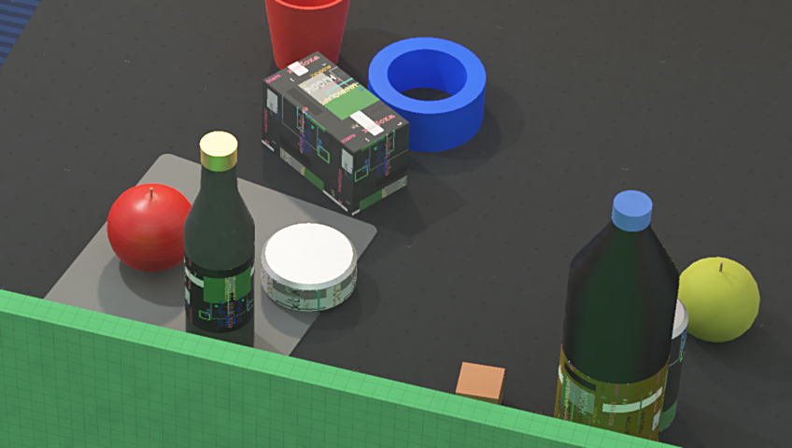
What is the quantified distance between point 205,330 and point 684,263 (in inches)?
17.78

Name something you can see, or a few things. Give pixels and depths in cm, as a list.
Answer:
- box [335,133]: 275.9 cm
- bottle [618,326]: 238.9 cm

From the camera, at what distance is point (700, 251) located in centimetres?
277.5

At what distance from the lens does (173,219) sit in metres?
2.683

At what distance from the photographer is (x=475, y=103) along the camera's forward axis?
2.852 metres

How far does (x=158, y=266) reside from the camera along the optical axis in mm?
2696

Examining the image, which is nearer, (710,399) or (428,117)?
(710,399)

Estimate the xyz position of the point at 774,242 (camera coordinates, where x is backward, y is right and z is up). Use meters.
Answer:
(-2.787, 0.346, -0.017)

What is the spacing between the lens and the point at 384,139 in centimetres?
276.1

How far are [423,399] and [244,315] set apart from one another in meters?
0.547

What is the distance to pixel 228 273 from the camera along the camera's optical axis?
2571mm

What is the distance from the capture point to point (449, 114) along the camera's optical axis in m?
2.835

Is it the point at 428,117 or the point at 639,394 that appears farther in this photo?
the point at 428,117

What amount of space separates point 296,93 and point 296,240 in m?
0.158

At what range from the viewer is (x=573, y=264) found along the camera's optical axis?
94.90 inches

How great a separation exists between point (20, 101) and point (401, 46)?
1.200 feet

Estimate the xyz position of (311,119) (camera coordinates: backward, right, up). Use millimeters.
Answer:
(-2773, -77, 95)
